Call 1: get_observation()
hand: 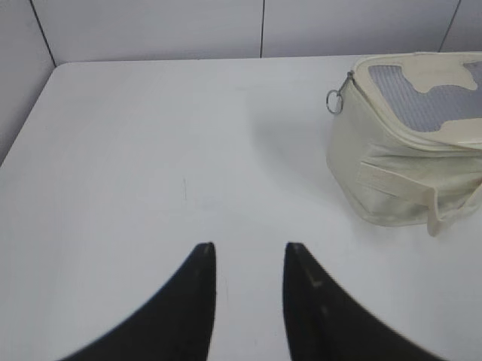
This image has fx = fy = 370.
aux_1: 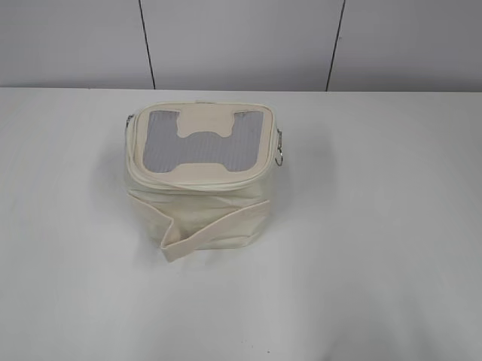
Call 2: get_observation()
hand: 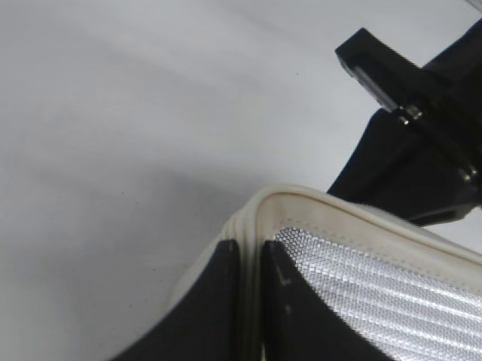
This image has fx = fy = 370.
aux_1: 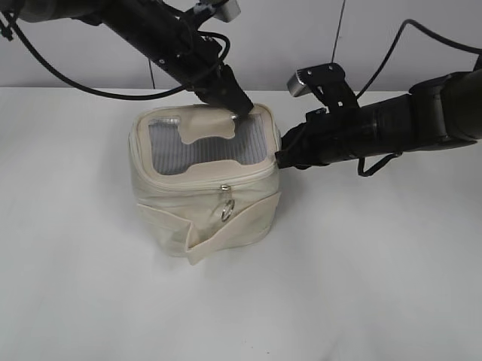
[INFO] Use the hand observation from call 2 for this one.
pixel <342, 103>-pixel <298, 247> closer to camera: pixel <298, 247>
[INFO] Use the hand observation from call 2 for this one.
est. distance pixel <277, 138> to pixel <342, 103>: 8 centimeters
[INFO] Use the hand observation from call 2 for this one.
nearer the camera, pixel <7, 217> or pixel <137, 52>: pixel <7, 217>
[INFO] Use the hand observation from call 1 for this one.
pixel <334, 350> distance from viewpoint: 6 centimeters
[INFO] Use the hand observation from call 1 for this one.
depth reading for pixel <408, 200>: 40 centimeters
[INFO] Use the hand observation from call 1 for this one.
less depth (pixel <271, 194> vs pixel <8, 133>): pixel <271, 194>
